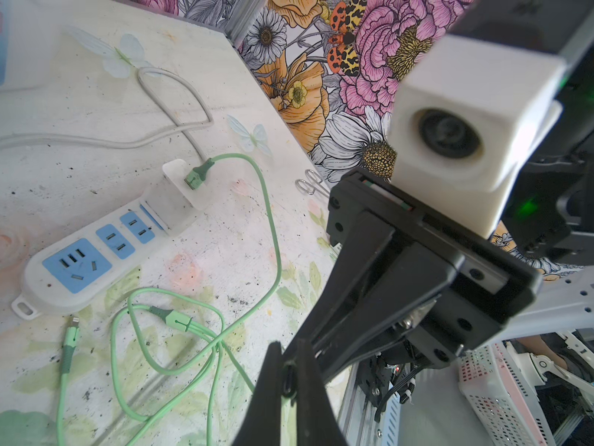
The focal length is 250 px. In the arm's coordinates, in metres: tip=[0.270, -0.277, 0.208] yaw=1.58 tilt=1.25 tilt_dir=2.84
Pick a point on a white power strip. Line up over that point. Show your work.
White power strip: pixel (77, 267)
Spot straight below the gripper: (130, 393)
Error right in the picture ≈ -0.075 m
Error up in the picture ≈ 0.078 m
Picture right, in the arm's axes = (cos(yaw), sin(yaw)) = (cos(1.58), sin(1.58)) = (-0.009, 1.000)
Picture up, in the arm's axes = (-sin(yaw), cos(yaw)) = (-1.000, -0.009)
Move = error right × picture right + error up × picture up = -0.075 × (-0.009, 1.000) + 0.078 × (-1.000, -0.009) = (-0.077, -0.076) m
New position = tip + move = (0.270, -0.277) + (-0.077, -0.076) = (0.193, -0.353) m
Length of the move = √((-0.077)² + (-0.076)²) = 0.108 m
Lined up before the move (within 0.02 m)? 0.108 ≥ 0.02, so no
